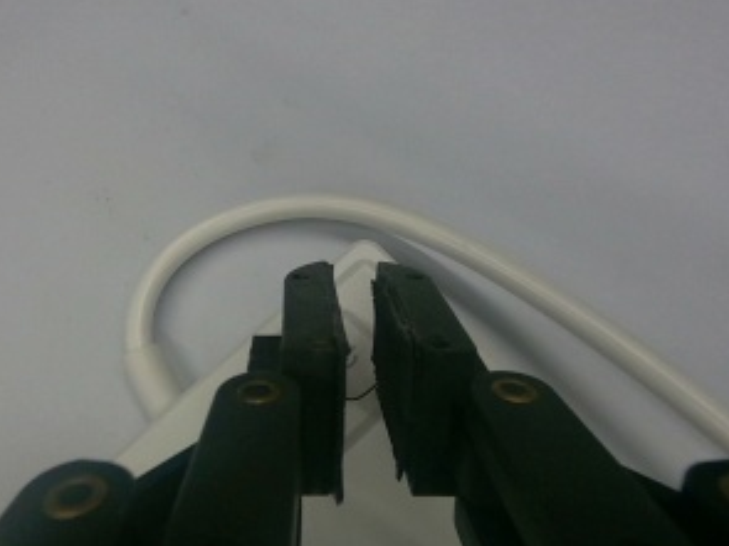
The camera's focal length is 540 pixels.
[request] In the actual world, the surface at column 117, row 300 is how far from the surface at column 443, row 357? Answer in inches. Use a full sentence.
[reply] The estimated distance from the surface at column 443, row 357 to the surface at column 117, row 300 is 4.3 inches.
[request] Is the surface at column 443, row 357 further back in the scene than the surface at column 562, row 268? (yes/no)
[reply] No.
[request] The surface at column 139, row 60 is how far from the camera? Answer in inches. Use a full sentence.
[reply] The surface at column 139, row 60 is at a depth of 6.8 inches.
[request] Tell me the distance from the viewpoint to the surface at column 483, row 406. Answer in inches. Use a full sentence.
[reply] The surface at column 483, row 406 lies at roughly 2.8 inches from the camera.
[request] Quick one: depth of the surface at column 717, row 169? Answer in inches. Use a full sentence.
[reply] The distance between the lens and the surface at column 717, row 169 is 6.5 inches.
